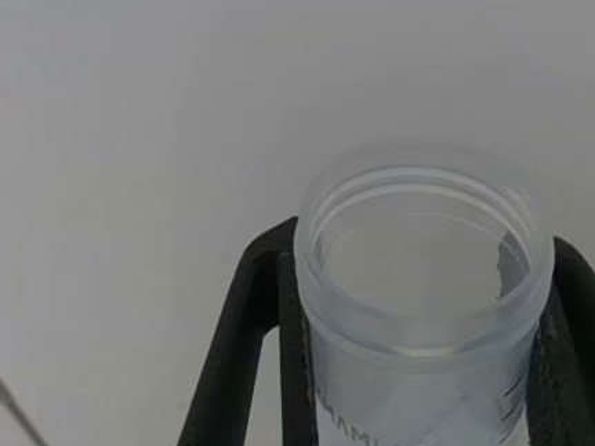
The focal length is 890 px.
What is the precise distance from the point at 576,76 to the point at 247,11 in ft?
0.531

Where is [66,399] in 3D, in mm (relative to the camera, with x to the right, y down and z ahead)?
(-93, 72, 361)

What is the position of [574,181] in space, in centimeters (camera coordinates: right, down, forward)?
(13.4, -2.0, 42.6)

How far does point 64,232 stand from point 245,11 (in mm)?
100

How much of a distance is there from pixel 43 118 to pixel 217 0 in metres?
0.069

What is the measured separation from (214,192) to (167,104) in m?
0.042

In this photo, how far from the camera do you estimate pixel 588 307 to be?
0.106 m

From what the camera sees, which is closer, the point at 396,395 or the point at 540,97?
the point at 396,395

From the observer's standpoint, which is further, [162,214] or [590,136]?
[590,136]

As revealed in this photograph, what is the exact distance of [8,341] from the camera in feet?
1.102

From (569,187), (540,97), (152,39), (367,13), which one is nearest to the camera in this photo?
(152,39)

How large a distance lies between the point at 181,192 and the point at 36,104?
0.064 metres

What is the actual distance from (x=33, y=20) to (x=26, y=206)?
0.065 m

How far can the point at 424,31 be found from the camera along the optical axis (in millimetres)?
344

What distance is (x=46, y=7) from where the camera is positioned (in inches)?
11.02

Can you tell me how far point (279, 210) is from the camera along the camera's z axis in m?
0.358

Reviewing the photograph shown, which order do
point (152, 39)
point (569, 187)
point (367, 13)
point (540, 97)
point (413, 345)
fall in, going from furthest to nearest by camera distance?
point (569, 187), point (540, 97), point (367, 13), point (152, 39), point (413, 345)

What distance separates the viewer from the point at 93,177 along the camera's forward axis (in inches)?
12.45

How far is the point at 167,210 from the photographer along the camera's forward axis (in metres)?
0.336

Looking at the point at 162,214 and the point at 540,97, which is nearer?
the point at 162,214

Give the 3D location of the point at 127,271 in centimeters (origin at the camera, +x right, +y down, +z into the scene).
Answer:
(-6.4, 1.9, 34.2)

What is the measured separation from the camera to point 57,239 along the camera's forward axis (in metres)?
0.323

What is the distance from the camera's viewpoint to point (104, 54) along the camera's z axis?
11.62 inches
